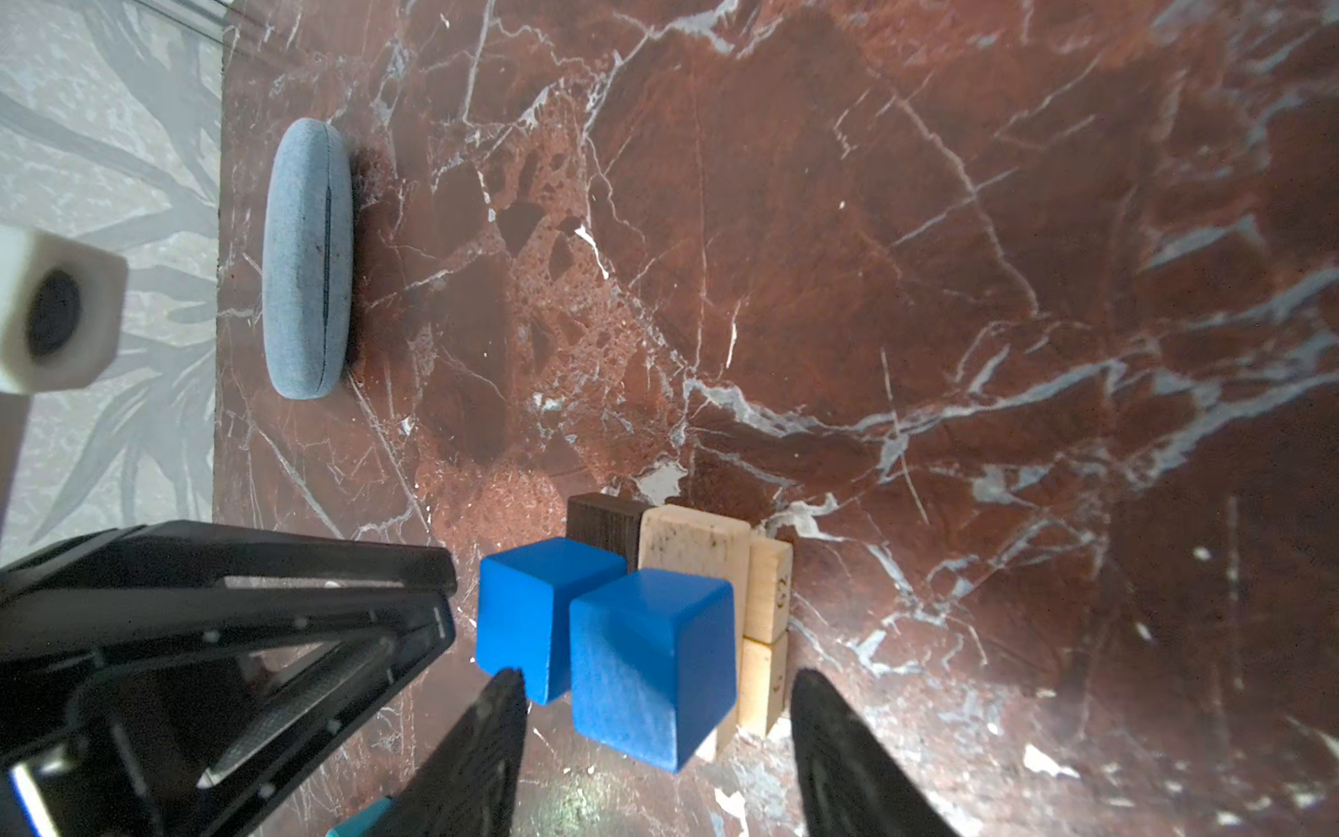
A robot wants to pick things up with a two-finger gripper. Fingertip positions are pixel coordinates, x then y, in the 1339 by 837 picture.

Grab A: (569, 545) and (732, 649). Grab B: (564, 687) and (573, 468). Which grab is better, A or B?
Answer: B

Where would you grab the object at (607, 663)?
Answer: [[539, 527], [785, 681]]

